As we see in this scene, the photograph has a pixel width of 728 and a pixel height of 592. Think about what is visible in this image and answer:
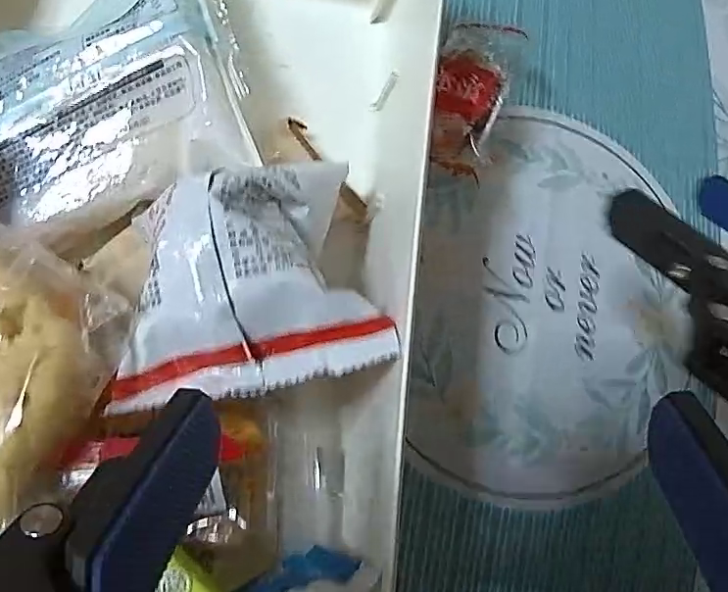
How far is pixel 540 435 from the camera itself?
275mm

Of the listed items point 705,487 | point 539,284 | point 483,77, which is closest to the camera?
point 705,487

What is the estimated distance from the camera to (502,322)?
0.282m

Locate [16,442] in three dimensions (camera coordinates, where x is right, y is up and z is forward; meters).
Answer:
(-0.107, -0.047, 0.160)

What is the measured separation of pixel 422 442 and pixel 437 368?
1.36 inches

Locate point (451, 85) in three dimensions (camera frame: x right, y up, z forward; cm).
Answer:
(3.8, 9.3, 25.5)

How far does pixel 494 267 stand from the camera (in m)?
0.286

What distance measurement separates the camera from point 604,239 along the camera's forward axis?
0.300 m

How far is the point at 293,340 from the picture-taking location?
18.6 centimetres

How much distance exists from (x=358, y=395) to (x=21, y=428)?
0.413 feet

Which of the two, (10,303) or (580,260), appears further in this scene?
(580,260)

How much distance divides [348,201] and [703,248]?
0.151 metres

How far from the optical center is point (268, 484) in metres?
0.217

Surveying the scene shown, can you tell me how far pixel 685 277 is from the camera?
16.1 centimetres

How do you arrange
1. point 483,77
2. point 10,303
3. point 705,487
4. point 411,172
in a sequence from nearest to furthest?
point 705,487 → point 10,303 → point 411,172 → point 483,77

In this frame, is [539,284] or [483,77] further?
[539,284]

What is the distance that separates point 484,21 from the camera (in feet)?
1.024

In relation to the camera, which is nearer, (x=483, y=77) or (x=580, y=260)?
(x=483, y=77)

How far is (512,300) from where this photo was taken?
0.285 m

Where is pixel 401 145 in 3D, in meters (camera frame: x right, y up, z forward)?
(0.014, 0.057, 0.223)

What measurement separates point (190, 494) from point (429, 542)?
180mm

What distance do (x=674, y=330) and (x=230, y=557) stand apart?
0.249 metres

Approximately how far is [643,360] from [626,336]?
0.016m
